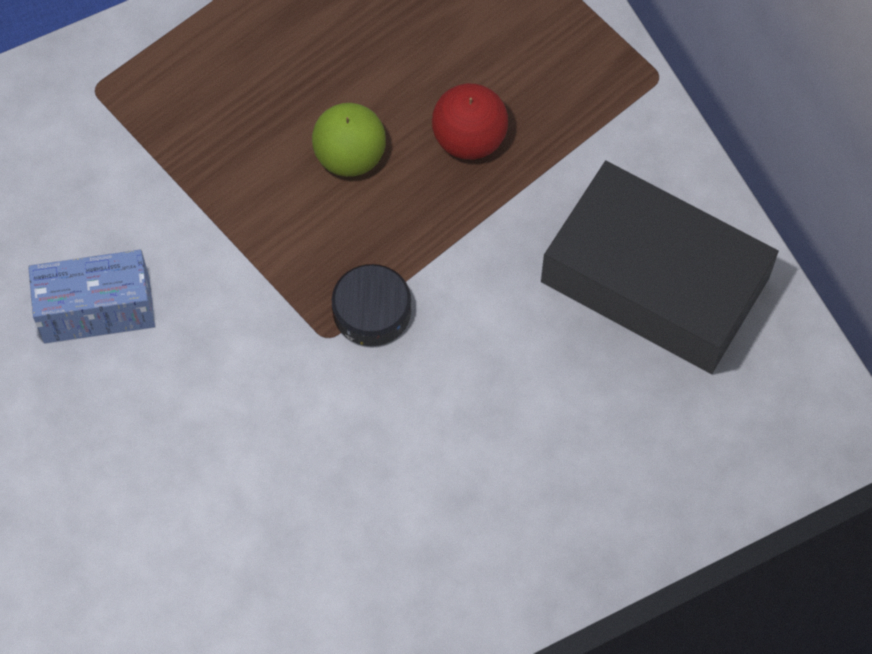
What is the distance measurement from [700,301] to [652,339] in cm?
7.7

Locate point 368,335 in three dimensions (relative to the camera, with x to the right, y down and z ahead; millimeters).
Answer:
(-71, 9, 2157)

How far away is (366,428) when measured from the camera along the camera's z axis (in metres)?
2.15

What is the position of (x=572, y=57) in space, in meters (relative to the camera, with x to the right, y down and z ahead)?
(0.156, -0.308, 2.335)

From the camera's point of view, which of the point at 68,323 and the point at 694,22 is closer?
the point at 68,323

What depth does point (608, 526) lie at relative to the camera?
82.83 inches

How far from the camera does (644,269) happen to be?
7.048 feet

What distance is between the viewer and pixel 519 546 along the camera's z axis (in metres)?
2.10

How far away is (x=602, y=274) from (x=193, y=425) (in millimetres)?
459

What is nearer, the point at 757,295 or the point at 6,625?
the point at 6,625

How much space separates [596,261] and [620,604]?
1.186ft

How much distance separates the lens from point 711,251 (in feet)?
7.08

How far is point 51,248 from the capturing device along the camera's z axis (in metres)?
2.23

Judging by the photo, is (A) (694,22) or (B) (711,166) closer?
(B) (711,166)

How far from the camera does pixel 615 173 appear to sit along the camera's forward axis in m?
2.20

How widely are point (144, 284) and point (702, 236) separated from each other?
0.59 meters

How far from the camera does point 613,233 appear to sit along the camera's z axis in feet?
7.11
